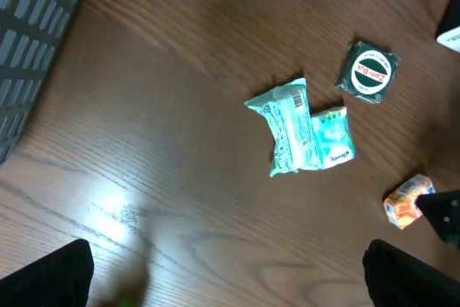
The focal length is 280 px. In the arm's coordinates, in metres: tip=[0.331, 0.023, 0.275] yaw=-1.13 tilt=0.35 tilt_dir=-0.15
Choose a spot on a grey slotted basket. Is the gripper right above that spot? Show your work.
Grey slotted basket: pixel (4, 33)
Going straight down, the gripper lands at: (182, 146)
Gap right in the picture ≈ -0.131 m
Gap up in the picture ≈ 0.102 m
Picture right, in the arm's axes = (cos(yaw), sin(yaw)) = (cos(-1.13), sin(-1.13)) = (0.427, -0.904)
Picture up, in the arm's axes = (-sin(yaw), cos(yaw)) = (0.904, 0.427)
Move = gap right × picture right + gap up × picture up = -0.131 × (0.427, -0.904) + 0.102 × (0.904, 0.427) = (0.036, 0.162) m
Goal = tip + move = (0.331, 0.023) + (0.036, 0.162) = (0.367, 0.185) m
Distance to move = √(0.036² + 0.162²) = 0.166 m
Lined up (within 0.02 m)? 0.166 ≥ 0.02, so no
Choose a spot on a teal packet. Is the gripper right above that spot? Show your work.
Teal packet: pixel (280, 104)
Going straight down, the gripper lands at: (182, 146)
Gap right in the picture ≈ 0.118 m
Gap up in the picture ≈ 0.055 m
Picture right, in the arm's axes = (cos(yaw), sin(yaw)) = (cos(-1.13), sin(-1.13)) = (0.427, -0.904)
Picture up, in the arm's axes = (-sin(yaw), cos(yaw)) = (0.904, 0.427)
Move = gap right × picture right + gap up × picture up = 0.118 × (0.427, -0.904) + 0.055 × (0.904, 0.427) = (0.100, -0.083) m
Goal = tip + move = (0.331, 0.023) + (0.100, -0.083) = (0.431, -0.060) m
Distance to move = √(0.100² + (-0.083)²) = 0.130 m
Lined up (within 0.02 m)? 0.130 ≥ 0.02, so no
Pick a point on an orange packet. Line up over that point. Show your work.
Orange packet: pixel (404, 212)
Going straight down, the gripper lands at: (182, 146)
Gap right in the picture ≈ 0.324 m
Gap up in the picture ≈ -0.100 m
Picture right, in the arm's axes = (cos(yaw), sin(yaw)) = (cos(-1.13), sin(-1.13)) = (0.427, -0.904)
Picture up, in the arm's axes = (-sin(yaw), cos(yaw)) = (0.904, 0.427)
Move = gap right × picture right + gap up × picture up = 0.324 × (0.427, -0.904) + (-0.100) × (0.904, 0.427) = (0.048, -0.336) m
Goal = tip + move = (0.331, 0.023) + (0.048, -0.336) = (0.379, -0.313) m
Distance to move = √(0.048² + (-0.336)²) = 0.339 m
Lined up already (within 0.02 m)? 0.339 ≥ 0.02, so no
